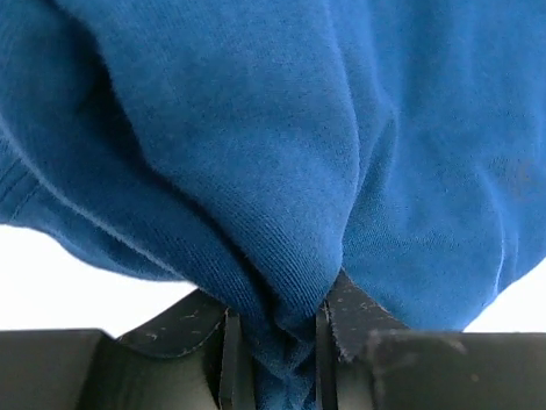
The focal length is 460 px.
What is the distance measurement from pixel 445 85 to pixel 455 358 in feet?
0.544

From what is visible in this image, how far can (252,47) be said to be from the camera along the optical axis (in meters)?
0.102

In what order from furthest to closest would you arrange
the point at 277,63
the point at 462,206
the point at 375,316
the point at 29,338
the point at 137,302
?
the point at 137,302
the point at 462,206
the point at 277,63
the point at 375,316
the point at 29,338

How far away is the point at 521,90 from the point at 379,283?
109mm

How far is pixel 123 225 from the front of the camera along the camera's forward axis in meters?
0.097

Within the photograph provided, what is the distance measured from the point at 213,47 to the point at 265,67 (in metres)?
0.013

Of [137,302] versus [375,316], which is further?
[137,302]

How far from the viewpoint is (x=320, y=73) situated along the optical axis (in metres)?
0.113

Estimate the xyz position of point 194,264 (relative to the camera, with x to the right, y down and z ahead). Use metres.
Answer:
(-0.016, 0.012, 0.093)

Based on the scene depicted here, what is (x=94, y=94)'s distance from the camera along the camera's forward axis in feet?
0.332

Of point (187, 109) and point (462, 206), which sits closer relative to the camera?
point (187, 109)

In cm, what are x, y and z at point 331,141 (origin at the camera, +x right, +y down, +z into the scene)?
(1.5, -1.6, 11.3)

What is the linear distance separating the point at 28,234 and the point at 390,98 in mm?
146

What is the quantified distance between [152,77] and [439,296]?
127 millimetres

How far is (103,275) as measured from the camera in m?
0.187

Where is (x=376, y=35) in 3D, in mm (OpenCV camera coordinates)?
(38, -63, 165)

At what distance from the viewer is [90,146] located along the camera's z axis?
0.326 feet

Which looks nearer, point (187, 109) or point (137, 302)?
point (187, 109)

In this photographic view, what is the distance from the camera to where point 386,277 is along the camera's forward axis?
15.7 centimetres

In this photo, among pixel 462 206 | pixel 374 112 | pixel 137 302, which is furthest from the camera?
pixel 137 302

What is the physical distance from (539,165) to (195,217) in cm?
16.6

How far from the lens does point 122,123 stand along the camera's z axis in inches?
3.97

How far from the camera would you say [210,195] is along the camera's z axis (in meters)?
0.093
